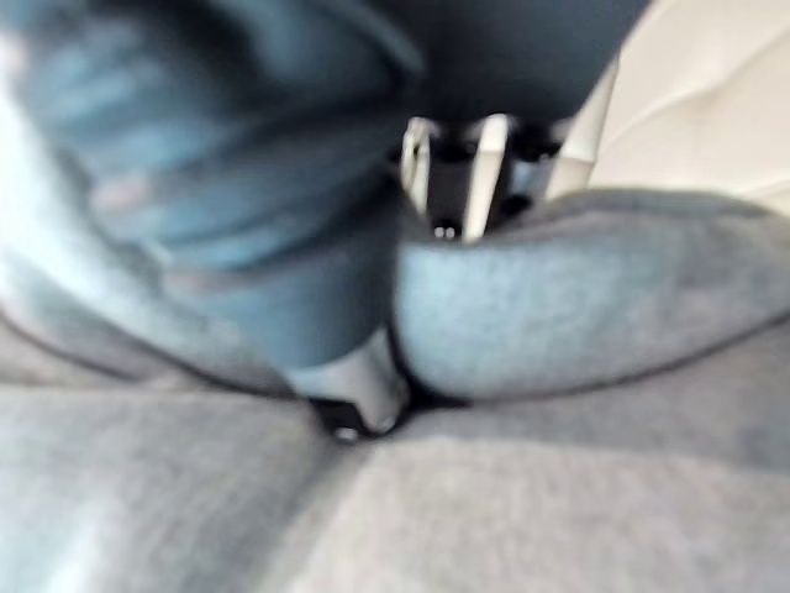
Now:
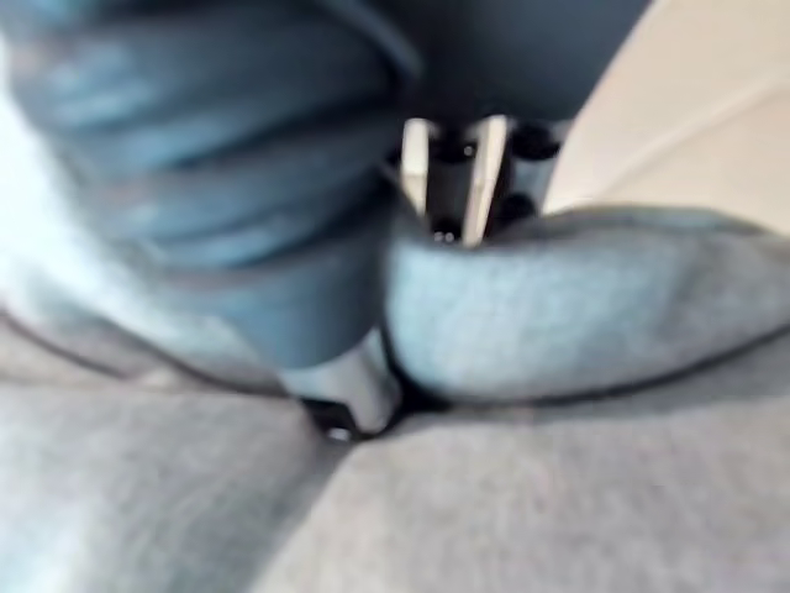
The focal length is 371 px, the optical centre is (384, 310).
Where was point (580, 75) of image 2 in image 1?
on the gripper
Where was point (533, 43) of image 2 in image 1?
on the gripper
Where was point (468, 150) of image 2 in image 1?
on the gripper
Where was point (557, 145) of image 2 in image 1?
on the gripper
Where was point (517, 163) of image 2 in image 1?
on the gripper
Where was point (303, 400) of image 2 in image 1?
on the gripper
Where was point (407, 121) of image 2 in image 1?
on the gripper
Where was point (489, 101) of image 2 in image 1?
on the gripper
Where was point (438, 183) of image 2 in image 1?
on the gripper
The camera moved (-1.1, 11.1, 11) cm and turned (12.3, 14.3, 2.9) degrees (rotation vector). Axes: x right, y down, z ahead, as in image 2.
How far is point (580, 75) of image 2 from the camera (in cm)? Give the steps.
In image 1: it moves with the camera, so can't triangulate
Estimated depth ~ 6.6 cm
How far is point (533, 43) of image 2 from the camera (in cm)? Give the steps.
In image 1: it moves with the camera, so can't triangulate
Estimated depth ~ 6.0 cm
